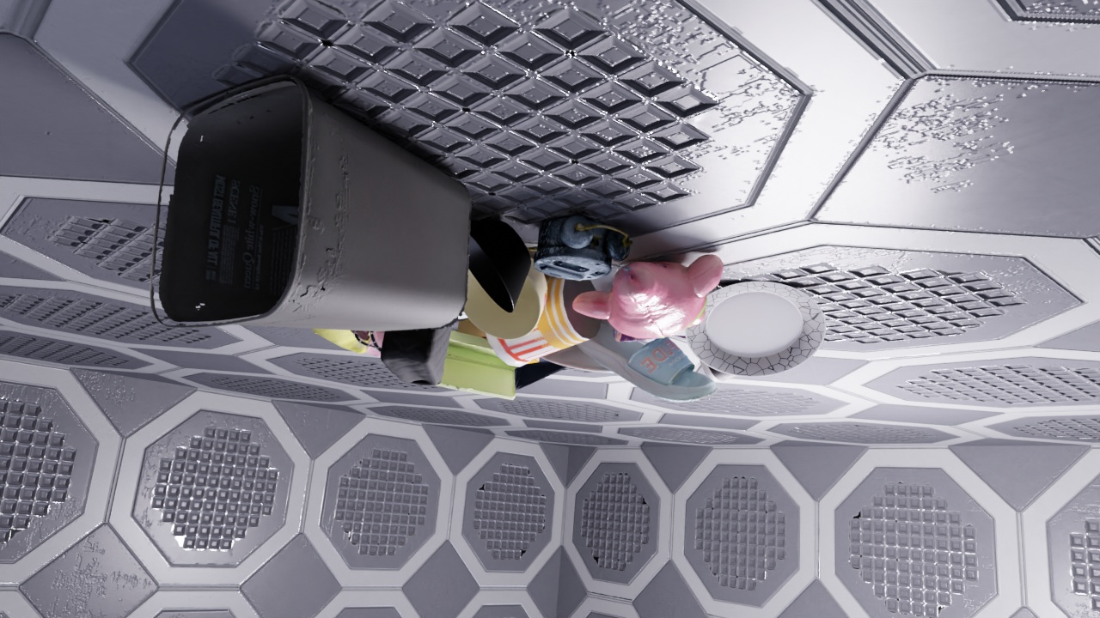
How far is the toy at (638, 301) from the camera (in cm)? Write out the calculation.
Edges: (573, 300), (716, 286)
Physical span ≈ 17.5 cm
Span in pixels = √((716 − 573)² + (300 − 286)²) = 144 px
Focal length ≈ 790 px
Distance from the camera = focal length × physical span ÷ span in pixels = 790 × 17.5 ÷ 144 = 96.0 cm
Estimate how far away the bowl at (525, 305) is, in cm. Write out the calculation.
Edges: (465, 303), (545, 303)
Physical span ≈ 10.1 cm
Span in pixels = 545 − 465 = 80 px
Distance from the camera = focal length × physical span ÷ span in pixels = 790 × 10.1 ÷ 80 = 99.7 cm
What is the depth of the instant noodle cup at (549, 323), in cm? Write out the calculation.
Edges: (500, 359), (596, 320)
Physical span ≈ 14.2 cm
Span in pixels = √((596 − 500)² + (359 − 320)²) = 104 px
Distance from the camera = focal length × physical span ÷ span in pixels = 790 × 14.2 ÷ 104 = 107.9 cm
